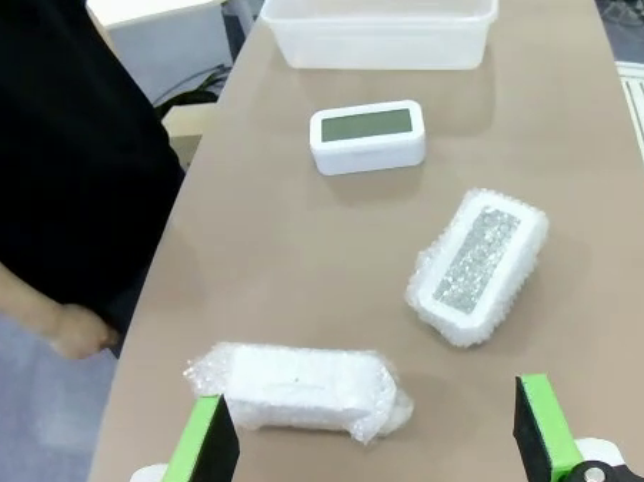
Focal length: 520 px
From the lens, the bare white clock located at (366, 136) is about 599 mm away.
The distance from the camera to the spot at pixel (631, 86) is 806 mm.
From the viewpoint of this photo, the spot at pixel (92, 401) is 1533 mm away.
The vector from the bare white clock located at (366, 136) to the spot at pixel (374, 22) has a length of 169 mm.
